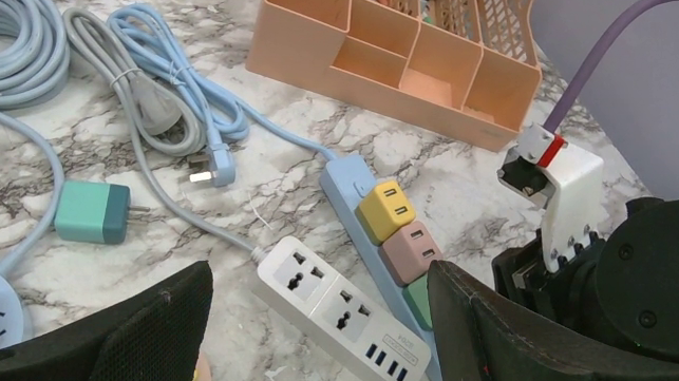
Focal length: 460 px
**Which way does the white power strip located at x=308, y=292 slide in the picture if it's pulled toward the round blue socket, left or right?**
left

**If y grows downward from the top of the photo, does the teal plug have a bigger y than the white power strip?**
no

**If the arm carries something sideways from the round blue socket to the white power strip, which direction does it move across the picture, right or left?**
right

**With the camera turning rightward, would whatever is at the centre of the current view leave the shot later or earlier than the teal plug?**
later

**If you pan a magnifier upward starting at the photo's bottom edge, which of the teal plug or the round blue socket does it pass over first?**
the round blue socket

